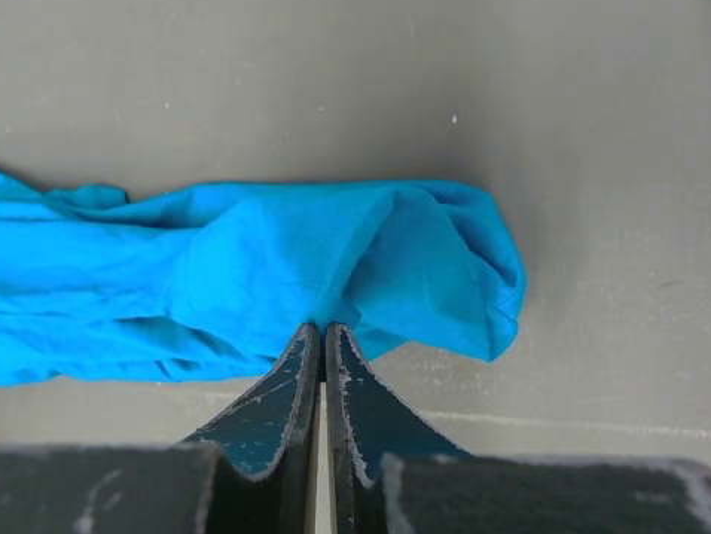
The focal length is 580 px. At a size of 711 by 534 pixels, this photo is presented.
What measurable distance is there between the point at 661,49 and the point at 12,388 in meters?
0.43

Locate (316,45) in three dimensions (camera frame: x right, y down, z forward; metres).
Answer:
(-0.020, -0.110, 0.286)

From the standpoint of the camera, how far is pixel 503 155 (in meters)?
0.26

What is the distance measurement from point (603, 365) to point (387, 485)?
252 mm

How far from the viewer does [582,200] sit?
10.02 inches

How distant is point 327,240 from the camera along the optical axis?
16.9cm

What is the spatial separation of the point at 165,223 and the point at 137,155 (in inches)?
1.97

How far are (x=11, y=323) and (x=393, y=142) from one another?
0.763ft

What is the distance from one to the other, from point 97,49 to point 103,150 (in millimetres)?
59

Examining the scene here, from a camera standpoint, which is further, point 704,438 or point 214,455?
point 704,438

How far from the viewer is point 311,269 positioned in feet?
0.54

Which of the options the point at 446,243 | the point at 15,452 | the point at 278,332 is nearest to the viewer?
the point at 15,452

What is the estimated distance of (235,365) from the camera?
0.951ft

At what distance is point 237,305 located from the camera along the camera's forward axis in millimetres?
224

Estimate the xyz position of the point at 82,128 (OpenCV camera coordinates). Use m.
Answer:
(-0.164, -0.083, 0.343)

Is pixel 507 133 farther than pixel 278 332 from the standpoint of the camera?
Yes

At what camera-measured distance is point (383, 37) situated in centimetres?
27.4

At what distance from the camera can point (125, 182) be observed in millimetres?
337

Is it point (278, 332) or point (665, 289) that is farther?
point (665, 289)

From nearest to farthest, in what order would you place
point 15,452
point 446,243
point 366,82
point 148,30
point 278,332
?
point 15,452 < point 446,243 < point 278,332 < point 366,82 < point 148,30

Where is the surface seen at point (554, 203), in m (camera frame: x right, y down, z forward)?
(0.087, -0.028, 0.259)

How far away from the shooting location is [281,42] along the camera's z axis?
0.29 metres

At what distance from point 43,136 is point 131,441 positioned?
19.9cm
